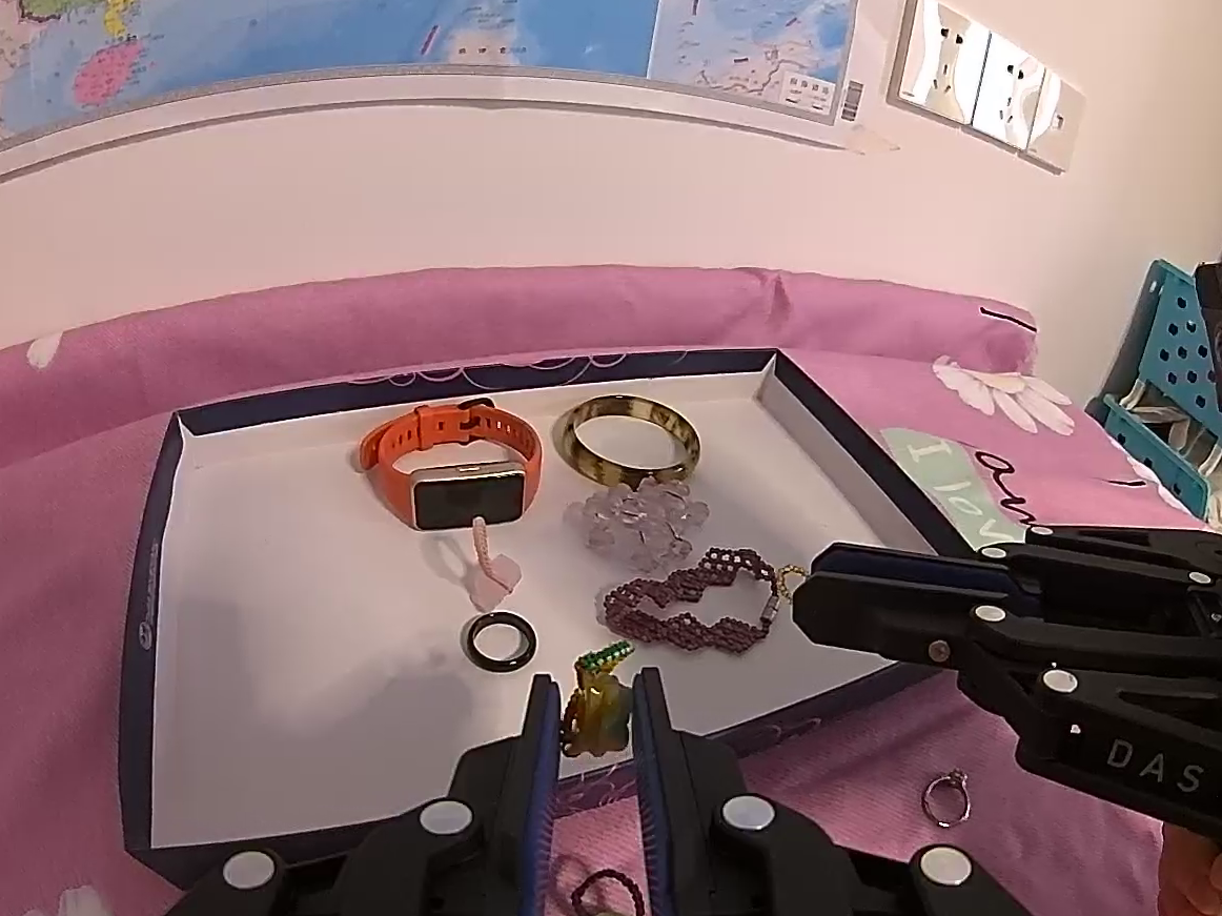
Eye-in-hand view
The span of the orange watch from edge to edge is 70 mm.
By my estimate, the orange watch is 228 mm from the camera.
